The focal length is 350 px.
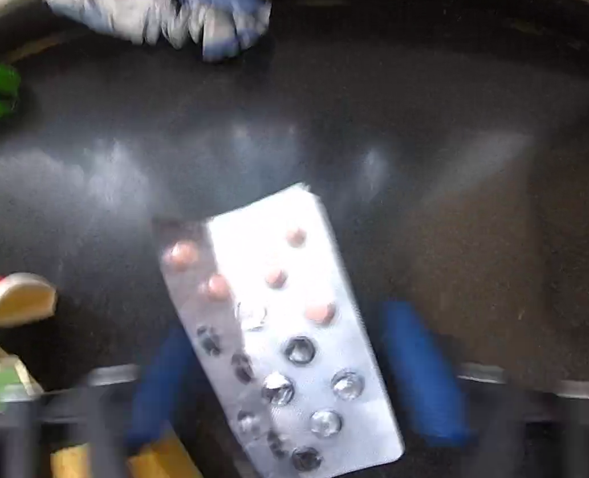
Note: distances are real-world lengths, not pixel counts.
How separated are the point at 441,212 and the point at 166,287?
0.277ft

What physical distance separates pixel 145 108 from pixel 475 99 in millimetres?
120

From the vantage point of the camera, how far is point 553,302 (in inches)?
3.59

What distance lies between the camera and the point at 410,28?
0.118 meters

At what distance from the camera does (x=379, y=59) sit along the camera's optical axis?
114mm

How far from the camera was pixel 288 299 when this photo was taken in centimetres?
9.5

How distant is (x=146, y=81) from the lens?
0.379ft

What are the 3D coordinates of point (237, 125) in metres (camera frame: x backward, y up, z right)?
(-0.109, 0.037, -0.019)

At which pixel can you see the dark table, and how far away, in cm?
[495,199], 10.0 cm

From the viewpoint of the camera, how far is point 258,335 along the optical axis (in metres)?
0.091

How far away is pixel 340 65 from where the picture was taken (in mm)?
114

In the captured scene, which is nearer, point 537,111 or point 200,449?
point 200,449

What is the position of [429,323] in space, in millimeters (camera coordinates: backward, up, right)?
(-93, -24, 38)

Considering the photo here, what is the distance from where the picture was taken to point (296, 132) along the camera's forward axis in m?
0.107

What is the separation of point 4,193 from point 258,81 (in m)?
0.114

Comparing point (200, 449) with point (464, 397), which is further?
point (200, 449)

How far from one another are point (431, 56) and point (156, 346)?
13.8 centimetres

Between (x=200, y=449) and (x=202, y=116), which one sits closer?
(x=200, y=449)
